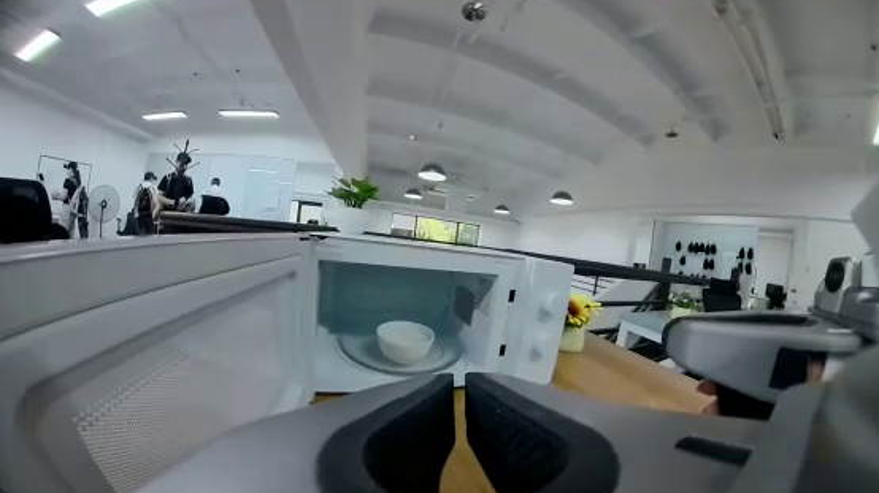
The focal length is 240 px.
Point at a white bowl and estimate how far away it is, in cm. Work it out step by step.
Position in the image: (405, 343)
Endpoints: (378, 342), (432, 342)
Size in pixels = 432 − 378 = 54 px
Physical size ≈ 8.8 cm
Distance from the camera = focal length × physical size / size in pixels = 240 × 8.8 / 54 = 39.1 cm
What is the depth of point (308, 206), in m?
4.313
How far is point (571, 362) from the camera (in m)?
0.561
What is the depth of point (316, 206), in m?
4.376
